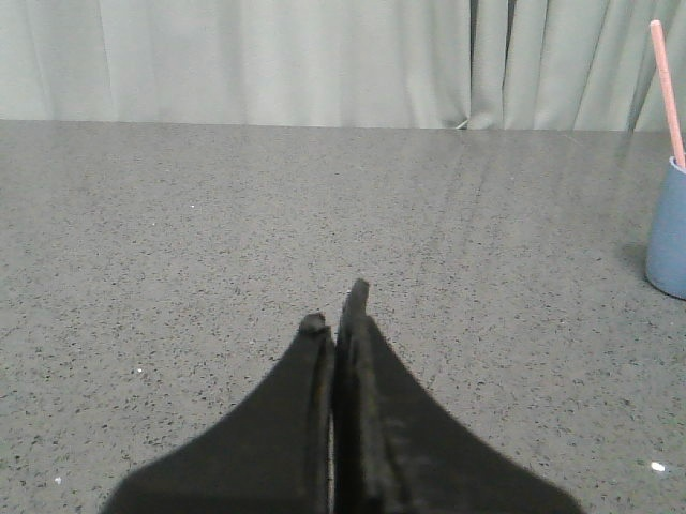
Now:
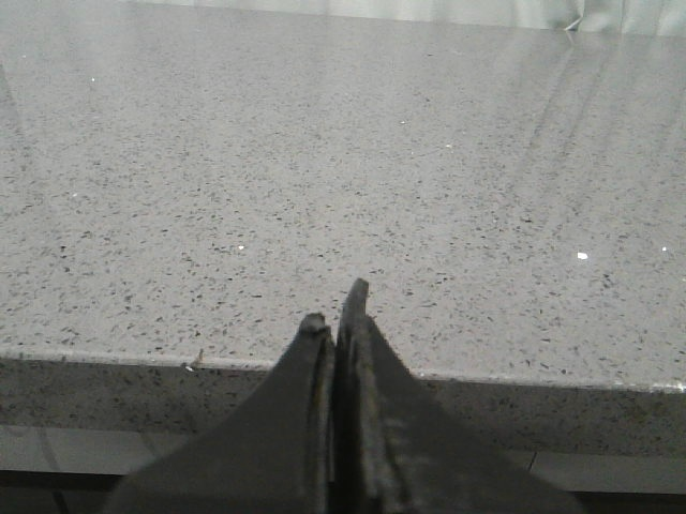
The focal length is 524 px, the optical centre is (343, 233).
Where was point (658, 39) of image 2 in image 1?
[535, 132]
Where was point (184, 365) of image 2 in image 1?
out of view
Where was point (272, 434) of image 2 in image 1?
on the gripper
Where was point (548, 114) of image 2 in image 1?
[432, 241]
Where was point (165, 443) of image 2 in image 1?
out of view
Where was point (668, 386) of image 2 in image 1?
out of view
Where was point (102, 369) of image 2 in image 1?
out of view
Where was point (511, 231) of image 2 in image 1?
hidden
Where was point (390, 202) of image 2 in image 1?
hidden
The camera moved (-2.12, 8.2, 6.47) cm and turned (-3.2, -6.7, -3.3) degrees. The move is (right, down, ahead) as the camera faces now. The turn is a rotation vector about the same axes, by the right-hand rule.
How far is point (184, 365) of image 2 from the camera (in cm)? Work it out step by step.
Same point in image 1: out of view, so can't triangulate
Depth by eye ≈ 18.1 cm
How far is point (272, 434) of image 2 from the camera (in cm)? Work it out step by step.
Same point in image 1: it moves with the camera, so can't triangulate
Depth by eye ≈ 7.0 cm
